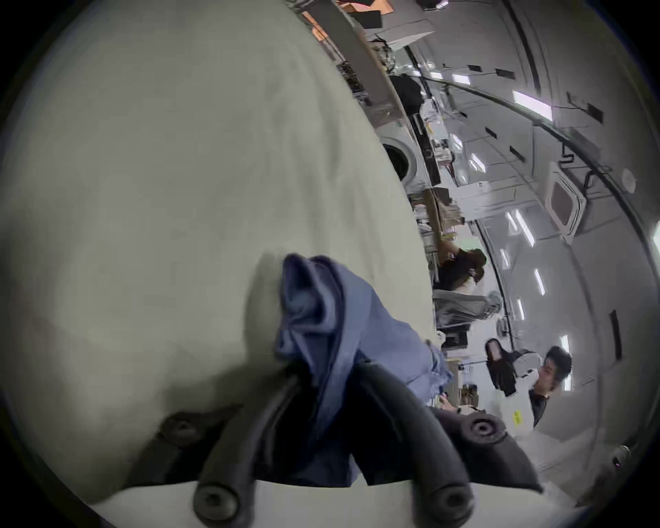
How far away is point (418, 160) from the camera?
113.8 centimetres

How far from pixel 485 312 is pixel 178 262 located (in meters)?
1.762

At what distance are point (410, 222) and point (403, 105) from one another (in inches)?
28.68

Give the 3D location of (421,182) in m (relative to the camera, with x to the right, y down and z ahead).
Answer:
(0.687, -0.614, 1.283)

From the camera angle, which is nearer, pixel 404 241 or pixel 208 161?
pixel 208 161

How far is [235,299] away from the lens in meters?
0.083

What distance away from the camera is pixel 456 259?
1.524 m

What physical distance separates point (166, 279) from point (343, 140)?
0.301 metres

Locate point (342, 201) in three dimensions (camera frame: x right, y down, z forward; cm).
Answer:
(1.4, -7.0, 20.9)

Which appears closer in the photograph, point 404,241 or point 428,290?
point 404,241

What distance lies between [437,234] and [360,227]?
170.5 centimetres

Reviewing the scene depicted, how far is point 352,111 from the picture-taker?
43.0 centimetres

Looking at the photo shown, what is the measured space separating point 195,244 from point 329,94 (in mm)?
394

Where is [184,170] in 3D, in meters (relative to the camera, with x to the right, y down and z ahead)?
(-0.066, -0.042, 0.066)

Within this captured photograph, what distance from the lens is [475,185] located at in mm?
5268

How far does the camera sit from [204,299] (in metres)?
0.069

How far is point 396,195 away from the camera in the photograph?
26.78 inches

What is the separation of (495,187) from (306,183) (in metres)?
7.735

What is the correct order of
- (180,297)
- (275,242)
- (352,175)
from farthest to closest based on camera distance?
(352,175), (275,242), (180,297)

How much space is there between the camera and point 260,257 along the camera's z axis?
0.100 metres

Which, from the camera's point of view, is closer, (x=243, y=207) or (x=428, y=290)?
(x=243, y=207)

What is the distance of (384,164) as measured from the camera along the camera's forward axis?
26.09 inches

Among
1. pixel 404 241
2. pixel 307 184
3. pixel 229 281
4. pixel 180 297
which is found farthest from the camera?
pixel 404 241
